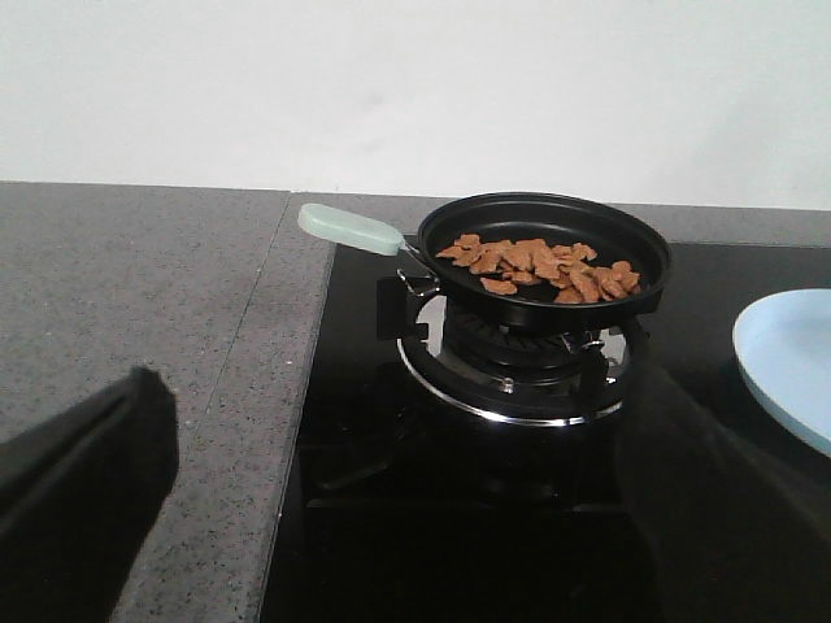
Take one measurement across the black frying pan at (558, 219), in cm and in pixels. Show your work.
Actual size ≈ 15.4 cm
Opposite edges: (417, 244), (665, 282)
Size in pixels = √((665 − 417)² + (282 − 244)²) = 251 px
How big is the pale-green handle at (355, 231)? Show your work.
Actual size ≈ 6.5 cm
Opposite edges: (298, 214), (403, 245)
Size in pixels = √((403 − 298)² + (245 − 214)²) = 109 px
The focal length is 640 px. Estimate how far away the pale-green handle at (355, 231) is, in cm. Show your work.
Distance from the camera = focal length × actual size / size in pixels = 640 × 6.5 / 109 = 38.2 cm
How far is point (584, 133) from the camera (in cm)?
66.5
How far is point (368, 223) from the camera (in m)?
0.389
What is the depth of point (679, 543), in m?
0.095
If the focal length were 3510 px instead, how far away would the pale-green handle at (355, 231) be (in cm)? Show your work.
Distance from the camera = focal length × actual size / size in pixels = 3510 × 6.5 / 109 = 209.3 cm
